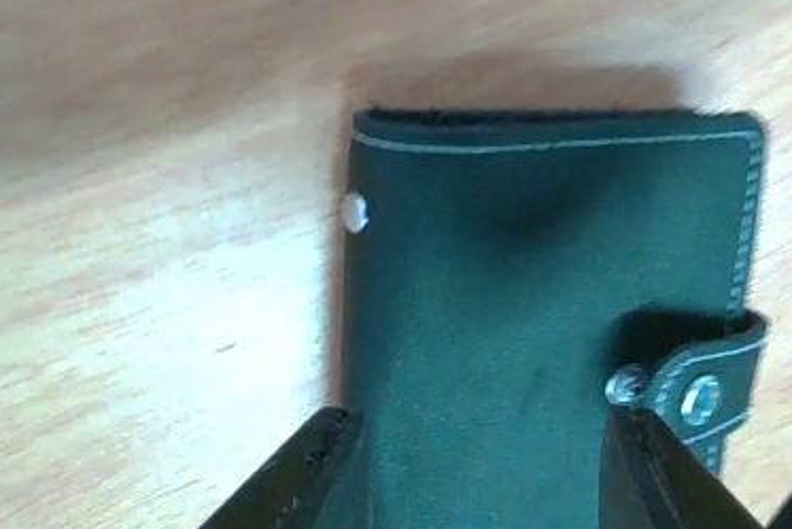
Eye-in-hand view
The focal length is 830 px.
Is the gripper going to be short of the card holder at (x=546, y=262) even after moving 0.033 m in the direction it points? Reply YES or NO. YES
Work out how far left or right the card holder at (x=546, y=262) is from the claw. 10 mm right
